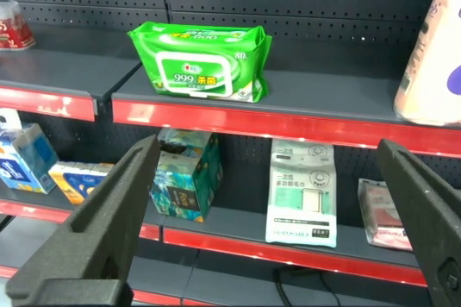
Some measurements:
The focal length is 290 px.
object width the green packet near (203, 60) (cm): 10
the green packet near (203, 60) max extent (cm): 18
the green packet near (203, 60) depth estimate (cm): 39
